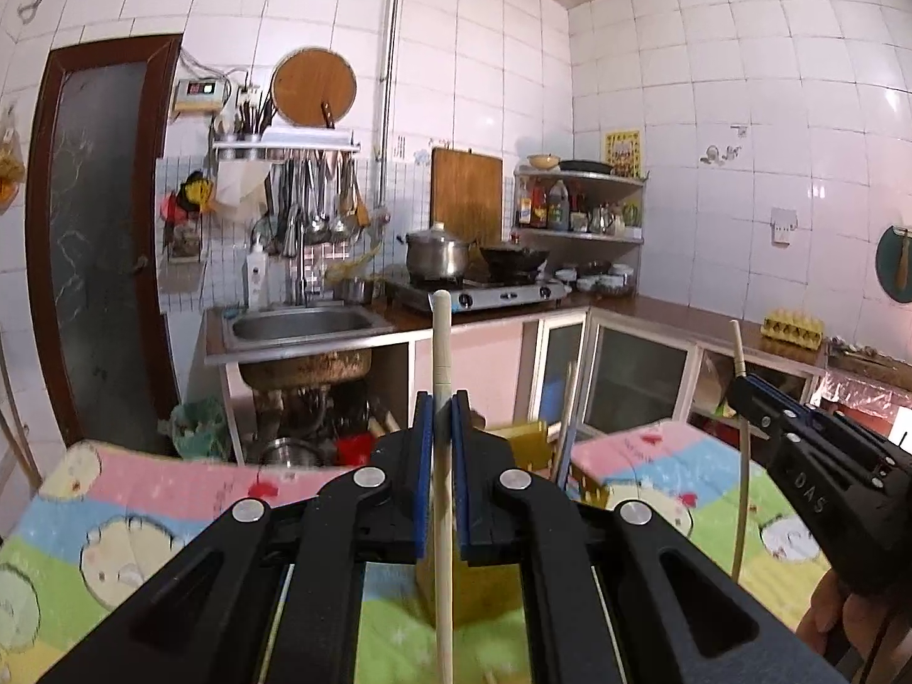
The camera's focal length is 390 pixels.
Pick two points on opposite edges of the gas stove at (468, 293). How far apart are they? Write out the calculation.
Actual size ≈ 72.7 cm
Edges: (384, 288), (557, 300)
Apparent size = √((557 - 384)² + (300 - 288)²) = 173 px
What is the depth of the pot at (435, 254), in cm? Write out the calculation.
Actual size ≈ 24.8 cm
Edges: (406, 265), (468, 244)
Apparent size = √((468 - 406)² + (265 - 244)²) = 65 px
Depth = focal length × actual size / apparent size = 390 × 24.8 / 65 = 148.8 cm
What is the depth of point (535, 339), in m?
1.53
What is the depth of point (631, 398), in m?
1.53
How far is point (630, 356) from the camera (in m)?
1.52
